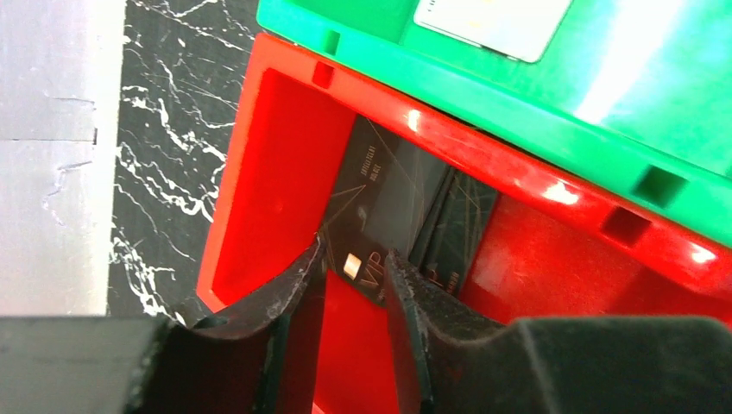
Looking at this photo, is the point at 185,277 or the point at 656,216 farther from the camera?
the point at 185,277

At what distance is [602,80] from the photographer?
135 mm

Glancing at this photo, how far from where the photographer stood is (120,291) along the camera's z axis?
16.16 inches

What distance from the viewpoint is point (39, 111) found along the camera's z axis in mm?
332

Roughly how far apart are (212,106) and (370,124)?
0.146m

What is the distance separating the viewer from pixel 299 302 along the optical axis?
0.307 ft

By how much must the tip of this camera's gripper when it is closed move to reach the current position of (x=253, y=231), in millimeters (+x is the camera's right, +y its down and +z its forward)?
(-45, -8, 18)

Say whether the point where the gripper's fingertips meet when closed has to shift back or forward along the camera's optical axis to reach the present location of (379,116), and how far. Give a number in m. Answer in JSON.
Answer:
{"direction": "back", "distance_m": 0.046}

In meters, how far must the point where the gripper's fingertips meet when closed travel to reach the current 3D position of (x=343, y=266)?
0.056

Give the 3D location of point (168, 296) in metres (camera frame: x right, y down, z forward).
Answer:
(-0.180, 0.081, 0.349)

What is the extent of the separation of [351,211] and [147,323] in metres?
0.162

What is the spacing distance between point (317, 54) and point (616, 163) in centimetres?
8.6

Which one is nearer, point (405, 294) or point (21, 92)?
point (405, 294)

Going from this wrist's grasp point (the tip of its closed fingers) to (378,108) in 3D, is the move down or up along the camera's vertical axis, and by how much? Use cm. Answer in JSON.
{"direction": "up", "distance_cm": 4.6}

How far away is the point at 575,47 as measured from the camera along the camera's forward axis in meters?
0.138

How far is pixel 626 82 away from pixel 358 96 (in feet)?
0.326

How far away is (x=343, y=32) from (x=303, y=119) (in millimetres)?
56

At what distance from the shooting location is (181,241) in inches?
12.65

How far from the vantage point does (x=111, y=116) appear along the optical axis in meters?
0.359

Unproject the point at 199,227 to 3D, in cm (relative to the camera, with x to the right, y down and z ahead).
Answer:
(-12.9, 1.4, 30.2)

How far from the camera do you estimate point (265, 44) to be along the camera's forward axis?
12.4cm

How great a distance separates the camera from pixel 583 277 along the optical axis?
0.488 feet

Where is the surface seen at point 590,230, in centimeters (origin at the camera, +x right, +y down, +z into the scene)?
(5.0, 0.4, 8.0)

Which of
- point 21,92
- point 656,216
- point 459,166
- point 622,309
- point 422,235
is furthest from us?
point 21,92

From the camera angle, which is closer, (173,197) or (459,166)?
(459,166)

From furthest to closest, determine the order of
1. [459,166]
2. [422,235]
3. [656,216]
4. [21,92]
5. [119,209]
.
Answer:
1. [119,209]
2. [21,92]
3. [422,235]
4. [459,166]
5. [656,216]

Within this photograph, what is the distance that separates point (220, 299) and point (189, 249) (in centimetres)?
17.6
